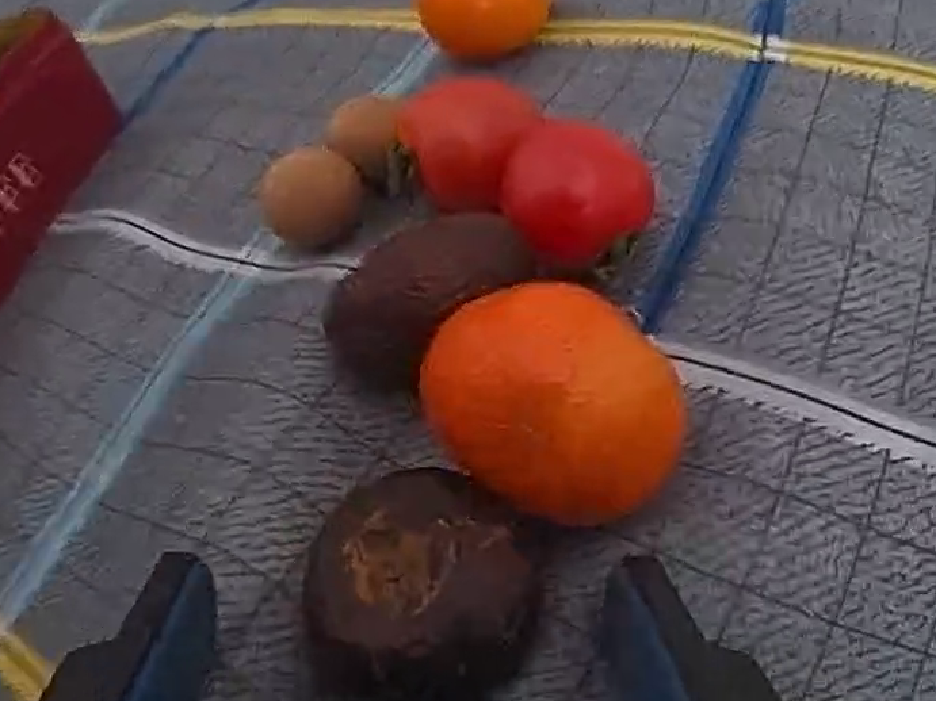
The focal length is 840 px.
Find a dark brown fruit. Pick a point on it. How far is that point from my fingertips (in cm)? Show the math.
Where the fingertips would meet: pixel (412, 581), depth ≈ 12.9 cm
Dark brown fruit: pixel (424, 588), depth ≈ 11.1 cm
Forward = object depth - fingertip depth = 11.1 - 12.9 = -1.8 cm
Right of the fingertips ≈ 0.1 cm
Down from the fingertips ≈ -0.4 cm
Straight-line distance = √(forward² + right² + down²) = √((-1.8)² + 0.1² + (-0.4)²) = 1.8 cm
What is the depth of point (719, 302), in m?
0.155
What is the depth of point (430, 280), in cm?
14.4
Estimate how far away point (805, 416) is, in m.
0.134
